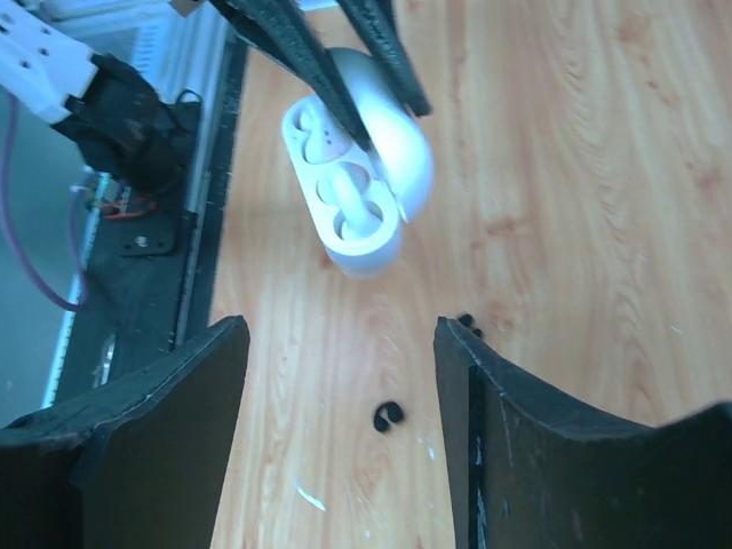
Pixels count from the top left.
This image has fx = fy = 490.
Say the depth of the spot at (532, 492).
65 millimetres.

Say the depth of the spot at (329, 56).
132 millimetres.

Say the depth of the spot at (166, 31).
653 millimetres.

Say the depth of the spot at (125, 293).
505 millimetres.

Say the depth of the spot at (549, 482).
59 millimetres.

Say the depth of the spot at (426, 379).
419 millimetres.

